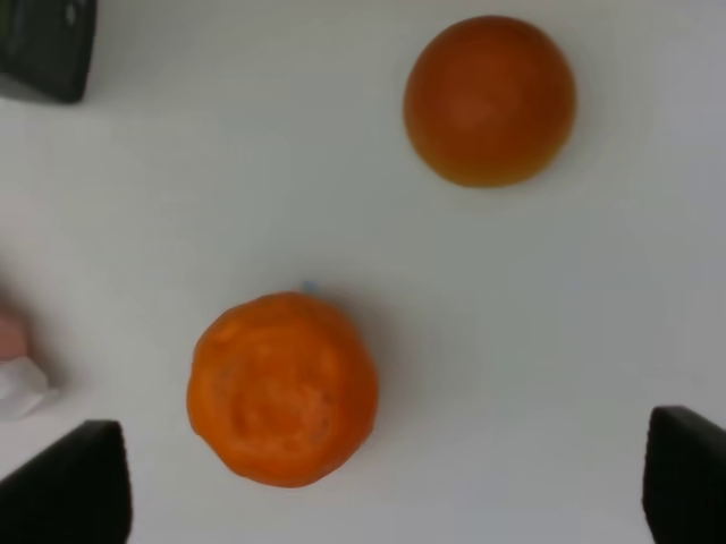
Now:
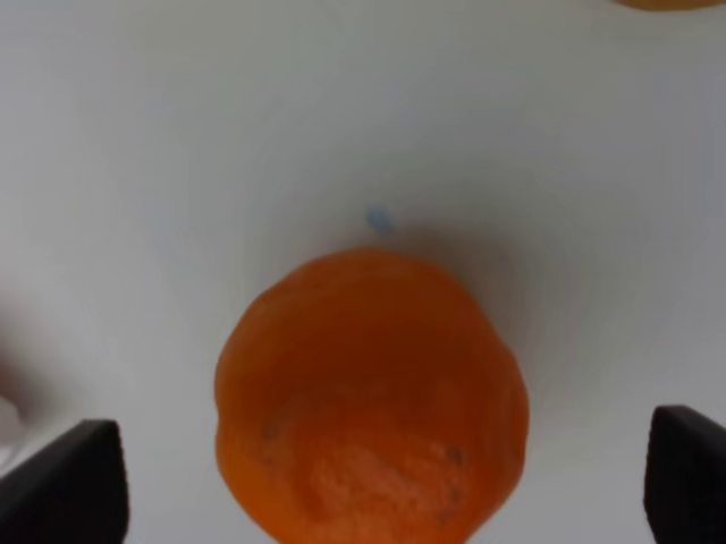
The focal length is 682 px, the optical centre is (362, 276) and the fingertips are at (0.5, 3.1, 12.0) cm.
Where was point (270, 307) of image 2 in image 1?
[234, 312]
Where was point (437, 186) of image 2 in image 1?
[344, 268]
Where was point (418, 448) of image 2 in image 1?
[306, 392]
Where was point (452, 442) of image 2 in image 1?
[327, 391]
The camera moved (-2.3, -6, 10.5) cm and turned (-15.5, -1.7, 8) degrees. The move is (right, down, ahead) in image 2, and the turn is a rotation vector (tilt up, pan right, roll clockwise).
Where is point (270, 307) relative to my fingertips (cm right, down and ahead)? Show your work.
Match in image 1: (234, 312)
Lens distortion: small
Without the rotation = (234, 312) rotated by (15.5, 1.7, -8) degrees = (246, 143)
Disparity in y = 143 - 307 = -164 px
Pixels from centre = 143 - 276 = -133 px
Depth = (focal length * move down - pixels from centre * move ahead) / disparity = (682 * (-6) - (-133) * 10.5) / (-164) = (-4092 - (-1396.5)) / (-164) = -2695.5 / (-164) = 16.4 cm
Right of the camera = (x - centre x) * depth / focal length = (270 - 362) * 16.4 / 682 = -2.2 cm
Down from the camera = (y - centre y) * depth / focal length = (307 - 276) * 16.4 / 682 = 0.7 cm
From the fingertips = (right, down, depth) - fingertips = (-2.2, 0.7, 16.4) - (0.5, 3.1, 12.0) = (-2.7, -2.4, 4.4) cm
Between the fingers? no
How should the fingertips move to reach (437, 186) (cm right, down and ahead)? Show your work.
Match in image 1: (344, 268)
Lens distortion: small
Without the rotation = (344, 268) rotated by (15.5, 1.7, -8) degrees = (350, 80)
Disparity in y = 80 - 186 = -106 px
Pixels from centre = 80 - 276 = -196 px
Depth = (focal length * move down - pixels from centre * move ahead) / disparity = (682 * (-6) - (-196) * 10.5) / (-106) = (-4092 - (-2058)) / (-106) = -2034 / (-106) = 19.2 cm
Right of the camera = (x - centre x) * depth / focal length = (437 - 362) * 19.2 / 682 = 2.1 cm
Down from the camera = (y - centre y) * depth / focal length = (186 - 276) * 19.2 / 682 = -2.5 cm
From the fingertips = (right, down, depth) - fingertips = (2.1, -2.5, 19.2) - (0.5, 3.1, 12.0) = (1.6, -5.6, 7.2) cm
Between the fingers? no
